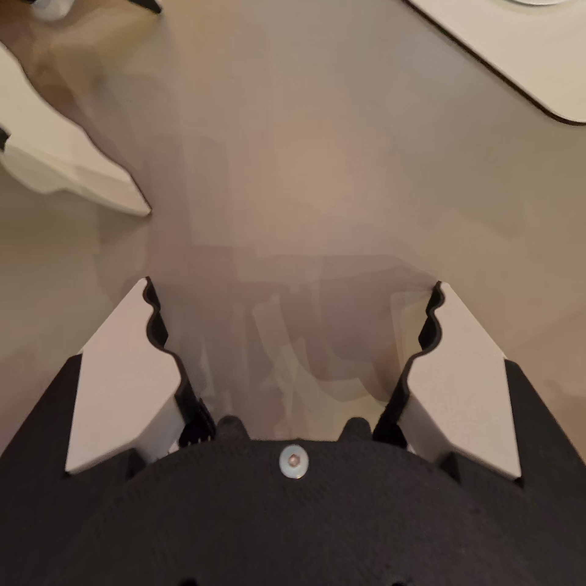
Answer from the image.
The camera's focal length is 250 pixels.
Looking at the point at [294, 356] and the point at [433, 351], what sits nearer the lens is the point at [433, 351].
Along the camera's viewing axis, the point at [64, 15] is 0.169 metres out.
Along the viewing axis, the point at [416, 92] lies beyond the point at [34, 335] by 0.027 metres.
